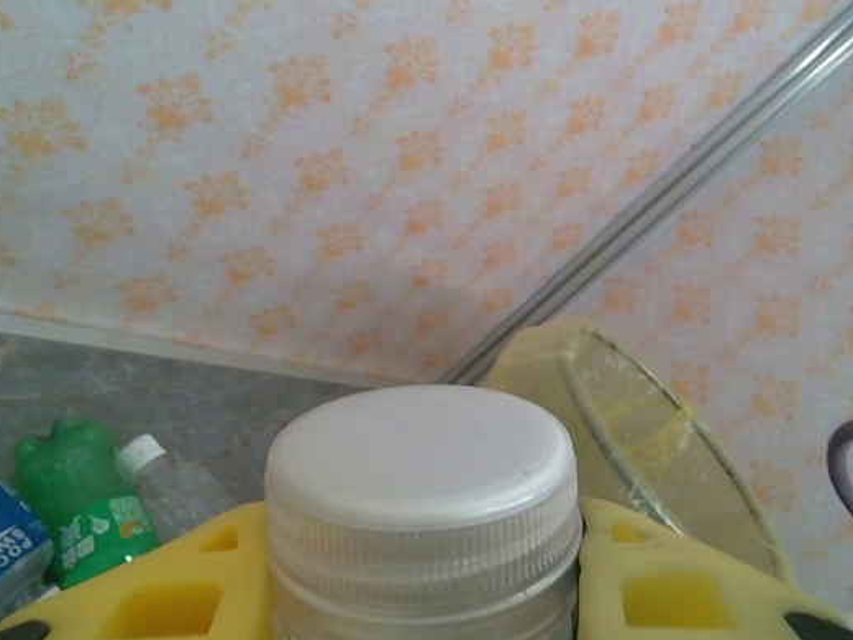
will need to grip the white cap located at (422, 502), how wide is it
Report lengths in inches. 1.4 inches
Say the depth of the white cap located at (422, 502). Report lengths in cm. 6.5 centimetres
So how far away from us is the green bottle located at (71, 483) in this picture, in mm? 408 millimetres
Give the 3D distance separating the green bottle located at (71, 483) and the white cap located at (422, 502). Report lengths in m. 0.421 metres
